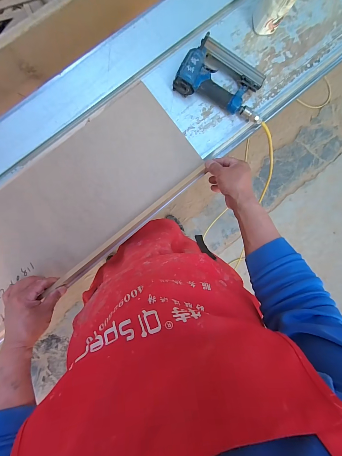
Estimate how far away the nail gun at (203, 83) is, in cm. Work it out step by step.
Endpoints: (172, 86), (261, 120)
Actual size ≈ 23.2 cm
Size in the image = √((261 - 172)² + (120 - 86)²) = 95 px
Focal length ≈ 220 px
Depth = focal length × actual size / size in the image = 220 × 23.2 / 95 = 53.7 cm
